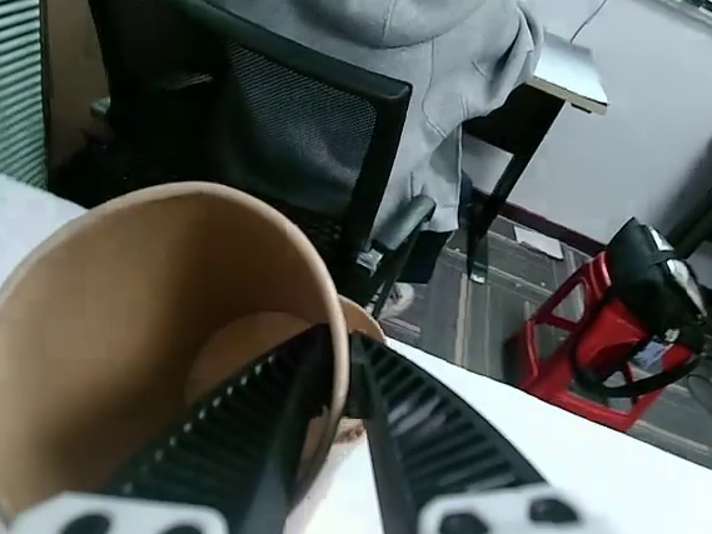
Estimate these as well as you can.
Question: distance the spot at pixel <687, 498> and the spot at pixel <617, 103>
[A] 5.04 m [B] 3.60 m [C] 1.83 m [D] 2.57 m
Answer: [C]

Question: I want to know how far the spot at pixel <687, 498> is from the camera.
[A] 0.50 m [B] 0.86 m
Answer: [A]

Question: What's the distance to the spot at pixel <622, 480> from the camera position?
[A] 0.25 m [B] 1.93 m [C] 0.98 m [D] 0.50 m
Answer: [D]

